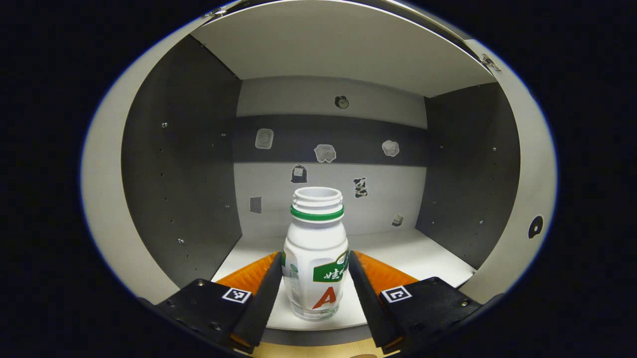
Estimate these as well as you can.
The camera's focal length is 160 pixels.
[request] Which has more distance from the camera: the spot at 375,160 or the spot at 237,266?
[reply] spot at 375,160
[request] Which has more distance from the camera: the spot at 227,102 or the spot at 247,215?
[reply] spot at 247,215
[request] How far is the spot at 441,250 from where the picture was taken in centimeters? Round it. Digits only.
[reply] 26
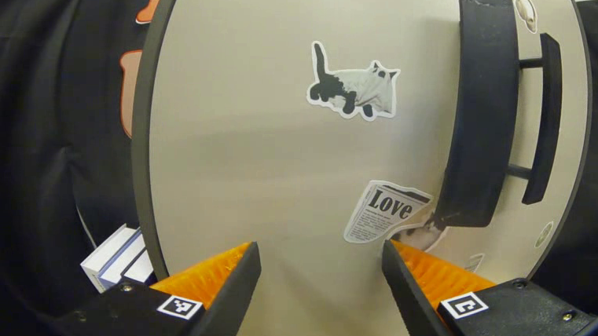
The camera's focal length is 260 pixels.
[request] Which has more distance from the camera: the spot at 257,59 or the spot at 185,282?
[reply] spot at 257,59
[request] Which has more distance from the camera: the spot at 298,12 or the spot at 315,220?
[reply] spot at 315,220
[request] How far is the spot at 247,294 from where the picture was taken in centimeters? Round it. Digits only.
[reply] 12
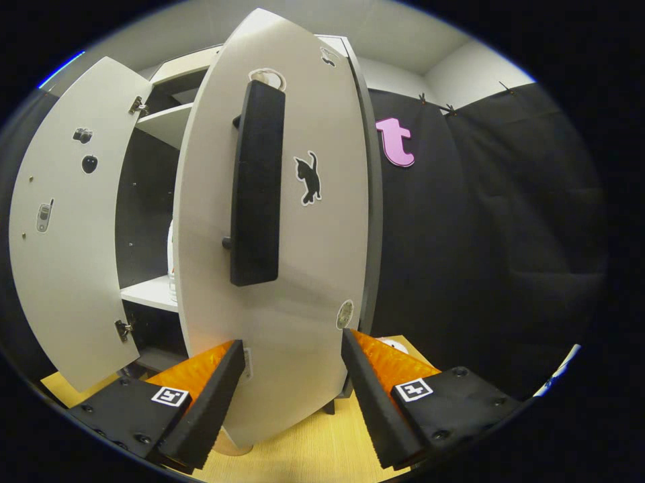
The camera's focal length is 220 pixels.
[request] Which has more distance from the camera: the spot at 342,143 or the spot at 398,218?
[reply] spot at 398,218
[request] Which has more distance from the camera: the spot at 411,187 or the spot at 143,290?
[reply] spot at 411,187
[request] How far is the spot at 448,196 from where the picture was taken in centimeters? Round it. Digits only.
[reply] 85
